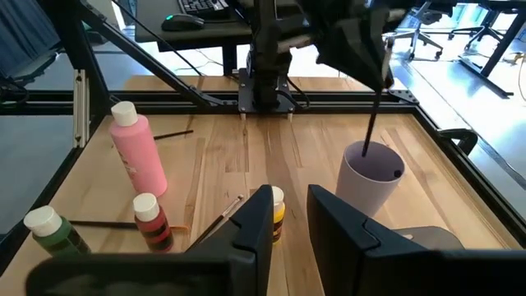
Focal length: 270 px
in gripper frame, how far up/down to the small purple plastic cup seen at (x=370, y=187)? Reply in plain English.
In the gripper's frame, the vertical correction needed to align with the small purple plastic cup seen at (x=370, y=187) is 0.098 metres down.
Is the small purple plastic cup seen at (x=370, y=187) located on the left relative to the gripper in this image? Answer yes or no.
no
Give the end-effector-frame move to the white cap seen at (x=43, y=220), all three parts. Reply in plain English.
It needs 0.252 metres left, 0.116 metres down and 0.140 metres forward.
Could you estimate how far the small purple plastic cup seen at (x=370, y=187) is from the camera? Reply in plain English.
Its depth is about 0.313 metres.
